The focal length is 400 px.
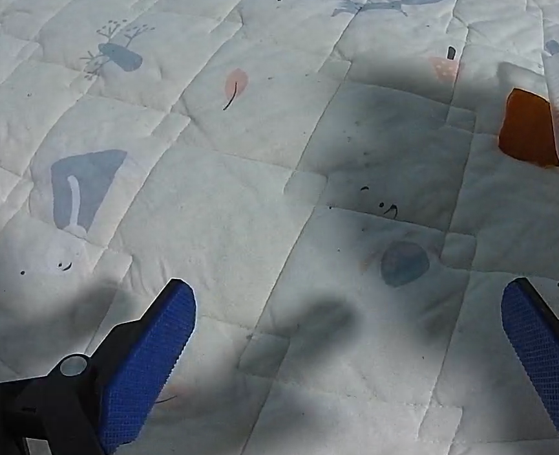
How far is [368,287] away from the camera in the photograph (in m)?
0.164

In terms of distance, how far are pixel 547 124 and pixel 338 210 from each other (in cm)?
12.4

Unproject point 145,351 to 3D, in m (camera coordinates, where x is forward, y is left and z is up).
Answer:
(0.090, 0.033, -0.030)

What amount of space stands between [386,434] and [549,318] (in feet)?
0.286

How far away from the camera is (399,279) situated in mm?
164

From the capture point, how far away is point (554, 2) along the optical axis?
0.801 ft

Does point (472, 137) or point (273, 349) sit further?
point (472, 137)

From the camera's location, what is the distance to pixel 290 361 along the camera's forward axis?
153 mm

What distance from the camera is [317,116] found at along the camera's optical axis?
0.198 m

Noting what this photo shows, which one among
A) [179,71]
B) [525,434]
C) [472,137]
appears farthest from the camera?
[179,71]

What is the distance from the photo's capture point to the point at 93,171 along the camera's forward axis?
188 millimetres

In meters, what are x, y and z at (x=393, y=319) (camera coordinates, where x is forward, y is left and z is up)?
(0.158, -0.046, -0.039)

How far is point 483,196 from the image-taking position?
0.178m

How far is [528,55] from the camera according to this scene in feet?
0.710

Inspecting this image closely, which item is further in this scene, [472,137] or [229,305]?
[472,137]

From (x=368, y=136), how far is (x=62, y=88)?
0.186 meters

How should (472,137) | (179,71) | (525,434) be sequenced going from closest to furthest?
(525,434)
(472,137)
(179,71)

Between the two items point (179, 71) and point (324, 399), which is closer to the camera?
point (324, 399)

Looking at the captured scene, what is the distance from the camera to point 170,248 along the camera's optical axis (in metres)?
0.172

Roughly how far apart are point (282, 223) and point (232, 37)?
12.6 centimetres

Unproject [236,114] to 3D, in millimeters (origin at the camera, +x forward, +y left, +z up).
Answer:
(199, 23, 57)

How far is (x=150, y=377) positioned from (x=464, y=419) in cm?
12.4

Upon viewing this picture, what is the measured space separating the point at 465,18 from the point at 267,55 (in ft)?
0.482
